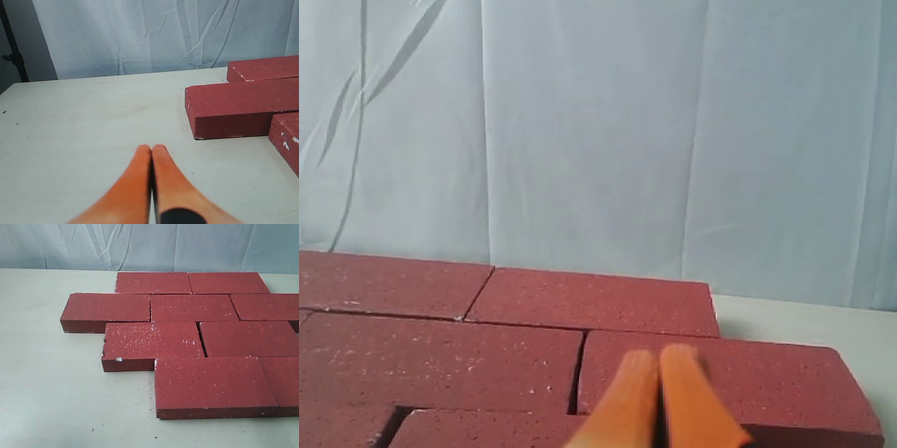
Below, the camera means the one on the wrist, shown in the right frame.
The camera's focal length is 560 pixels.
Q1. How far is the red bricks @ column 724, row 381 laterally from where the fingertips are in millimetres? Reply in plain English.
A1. 51mm right.

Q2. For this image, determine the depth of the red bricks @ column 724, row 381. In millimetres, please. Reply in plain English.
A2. It's roughly 455mm from the lens.

